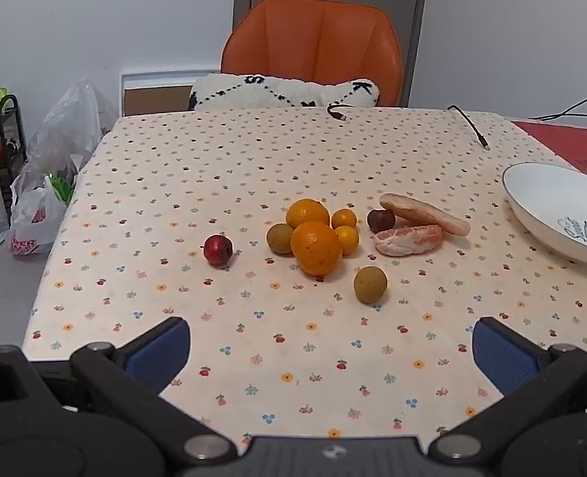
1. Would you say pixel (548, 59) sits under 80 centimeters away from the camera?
No.
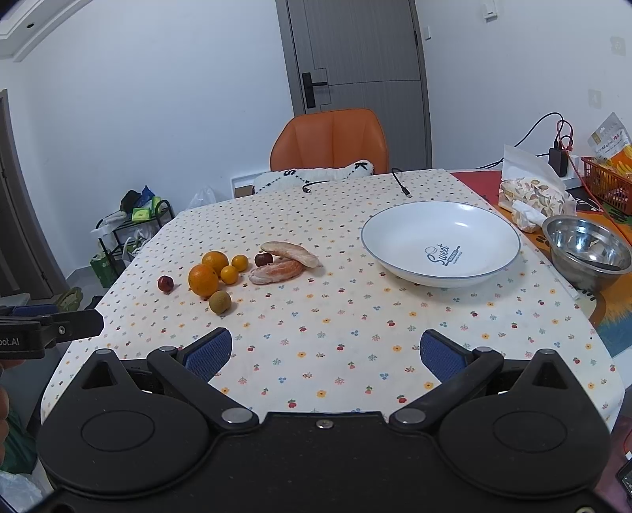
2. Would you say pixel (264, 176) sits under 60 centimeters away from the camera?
No.
